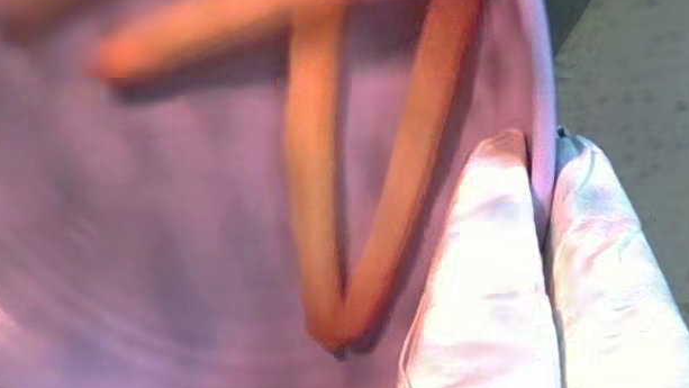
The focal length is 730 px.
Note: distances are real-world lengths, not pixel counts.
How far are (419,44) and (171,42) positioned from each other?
0.07 metres

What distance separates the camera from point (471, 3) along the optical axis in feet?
0.45

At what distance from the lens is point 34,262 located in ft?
0.69

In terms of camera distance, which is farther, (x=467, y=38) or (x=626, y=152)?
(x=626, y=152)

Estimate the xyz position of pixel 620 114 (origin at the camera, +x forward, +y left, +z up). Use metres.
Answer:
(0.173, -0.069, 0.020)

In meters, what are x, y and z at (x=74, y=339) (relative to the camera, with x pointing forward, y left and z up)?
(0.205, 0.070, -0.038)

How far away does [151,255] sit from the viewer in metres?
0.20

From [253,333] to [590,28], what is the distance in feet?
0.38

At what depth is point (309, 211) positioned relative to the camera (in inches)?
6.89

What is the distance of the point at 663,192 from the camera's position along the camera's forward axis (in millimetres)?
173

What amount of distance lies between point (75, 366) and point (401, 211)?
102 mm

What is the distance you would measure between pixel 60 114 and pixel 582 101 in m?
0.14

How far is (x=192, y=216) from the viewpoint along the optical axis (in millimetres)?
199

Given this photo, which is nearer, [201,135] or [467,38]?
[467,38]

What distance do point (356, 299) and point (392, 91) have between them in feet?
0.16

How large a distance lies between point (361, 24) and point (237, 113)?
0.04 metres

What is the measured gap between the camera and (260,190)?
0.19m

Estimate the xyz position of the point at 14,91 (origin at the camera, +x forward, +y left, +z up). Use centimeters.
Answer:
(20.5, 8.5, 2.7)

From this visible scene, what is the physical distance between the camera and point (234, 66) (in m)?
0.18

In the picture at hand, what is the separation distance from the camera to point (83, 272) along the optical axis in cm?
20.7
